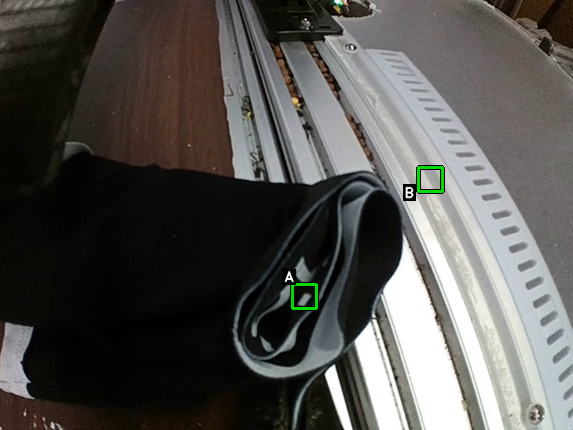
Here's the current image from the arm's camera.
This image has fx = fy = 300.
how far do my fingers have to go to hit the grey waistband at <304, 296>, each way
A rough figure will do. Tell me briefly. Travel 0 inches right, 1 inch up and 1 inch forward.
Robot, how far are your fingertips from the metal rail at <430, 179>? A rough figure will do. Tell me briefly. The metal rail at <430, 179> is 5 inches away.
